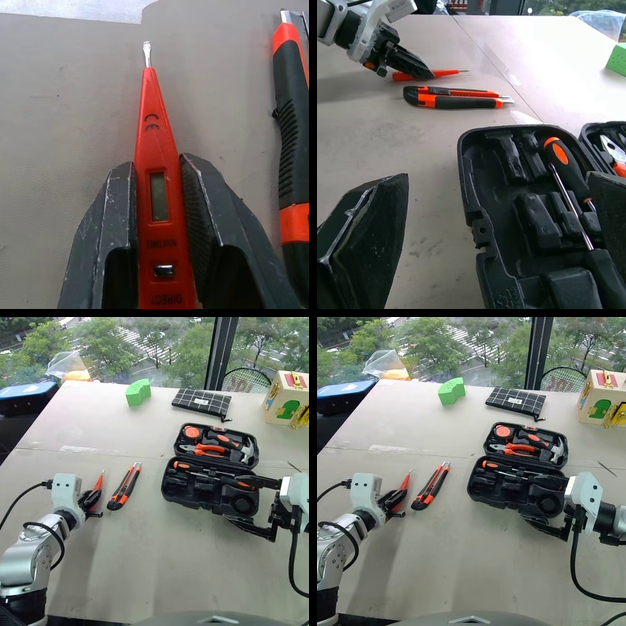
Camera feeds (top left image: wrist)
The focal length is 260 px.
Estimate the distance that separates the small orange tester screwdriver at (x=156, y=194) and the spot at pixel (x=226, y=91). Give it in inches. Number only. 2.7
closer to camera: the spot at pixel (x=33, y=60) or the small orange tester screwdriver at (x=156, y=194)? small orange tester screwdriver at (x=156, y=194)
Out of the spot at pixel (x=254, y=144) and the spot at pixel (x=106, y=222), which is closer in? spot at pixel (x=106, y=222)
What's the distance from my viewpoint to the spot at pixel (x=226, y=91) (inches)? Number only. 5.0
Compare the depth of the spot at pixel (x=294, y=69) and the spot at pixel (x=44, y=255); which is closer to the camera? spot at pixel (x=44, y=255)
Give me the range from the camera to the spot at pixel (x=52, y=211). Give it in inches. Number only. 3.6
